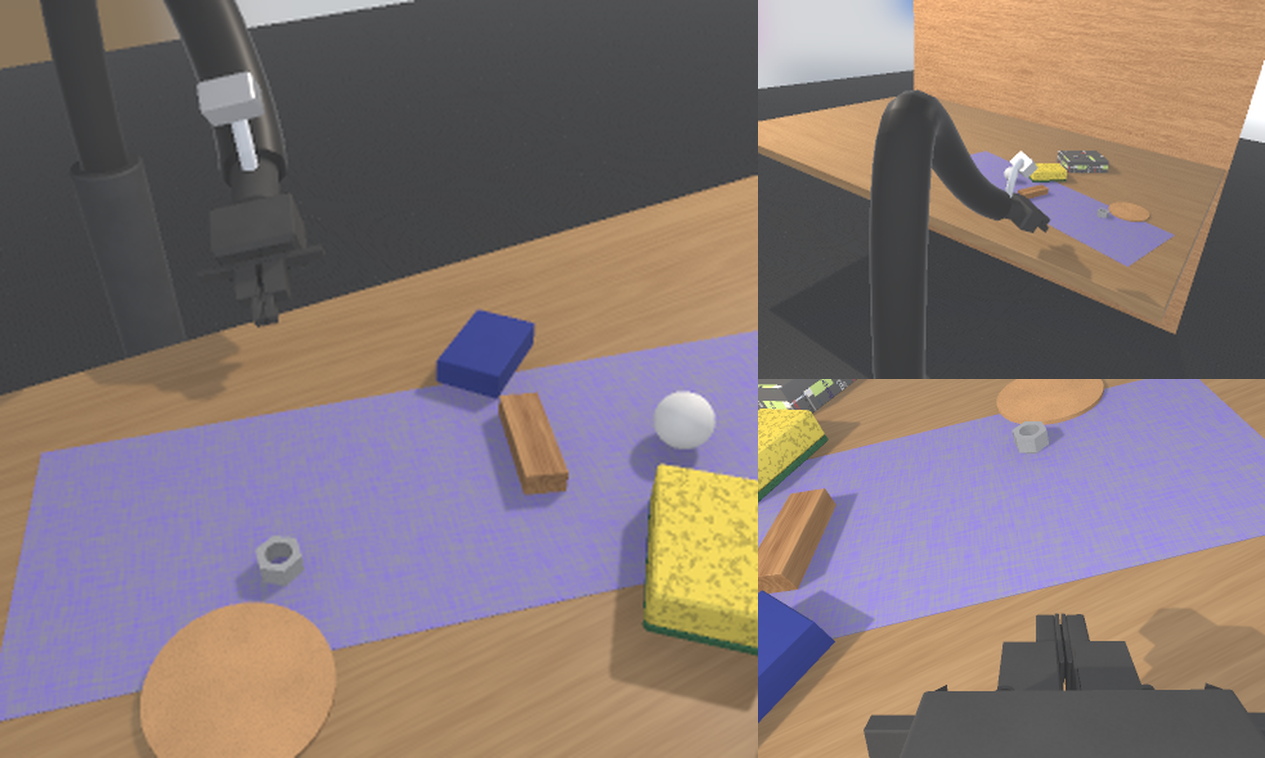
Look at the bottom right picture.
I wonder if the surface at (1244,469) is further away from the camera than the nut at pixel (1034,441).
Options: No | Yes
No
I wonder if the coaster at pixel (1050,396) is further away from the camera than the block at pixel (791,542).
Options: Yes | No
Yes
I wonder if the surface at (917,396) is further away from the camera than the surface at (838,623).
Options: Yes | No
Yes
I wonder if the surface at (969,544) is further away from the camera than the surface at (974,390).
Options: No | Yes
No
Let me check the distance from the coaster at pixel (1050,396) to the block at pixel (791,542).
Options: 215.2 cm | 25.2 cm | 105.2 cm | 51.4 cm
25.2 cm
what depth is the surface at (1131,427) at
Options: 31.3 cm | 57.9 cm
31.3 cm
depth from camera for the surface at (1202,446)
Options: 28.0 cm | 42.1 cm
28.0 cm
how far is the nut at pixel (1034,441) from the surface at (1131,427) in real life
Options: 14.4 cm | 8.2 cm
8.2 cm
